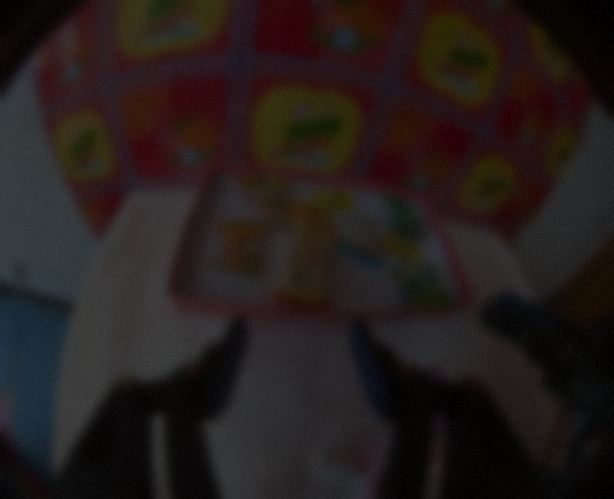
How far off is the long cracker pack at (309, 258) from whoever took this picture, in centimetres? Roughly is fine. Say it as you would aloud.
twenty centimetres
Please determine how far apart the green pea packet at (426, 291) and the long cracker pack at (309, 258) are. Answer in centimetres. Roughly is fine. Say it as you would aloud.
eleven centimetres
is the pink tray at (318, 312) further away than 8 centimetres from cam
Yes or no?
yes
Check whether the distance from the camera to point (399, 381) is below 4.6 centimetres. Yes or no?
no
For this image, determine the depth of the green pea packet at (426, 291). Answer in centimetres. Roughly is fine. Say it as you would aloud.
eighteen centimetres
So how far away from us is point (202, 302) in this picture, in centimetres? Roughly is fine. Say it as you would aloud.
fifteen centimetres
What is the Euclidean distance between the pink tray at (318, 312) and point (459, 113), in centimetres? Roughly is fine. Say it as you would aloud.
twenty-seven centimetres
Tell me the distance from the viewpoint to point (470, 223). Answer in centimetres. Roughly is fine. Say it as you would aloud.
thirty-four centimetres
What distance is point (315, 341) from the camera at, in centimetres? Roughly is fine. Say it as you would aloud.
eighteen centimetres
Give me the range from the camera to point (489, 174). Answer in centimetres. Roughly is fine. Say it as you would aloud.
twenty-five centimetres
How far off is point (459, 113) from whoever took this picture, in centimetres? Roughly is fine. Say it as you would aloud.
eighteen centimetres
